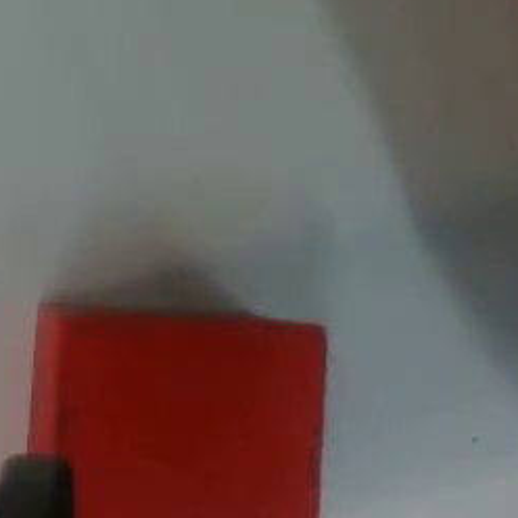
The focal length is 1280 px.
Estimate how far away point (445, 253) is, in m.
0.284
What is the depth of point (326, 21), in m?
0.285
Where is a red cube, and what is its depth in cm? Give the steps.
Pixel: (184, 418)
Edges: (29, 444), (319, 458)
Apparent size = √((319 - 29)² + (458 - 444)²) = 290 px
True size ≈ 5.1 cm
Depth = focal length × true size / apparent size = 1280 × 5.1 / 290 = 22.5 cm
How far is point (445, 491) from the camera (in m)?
0.279
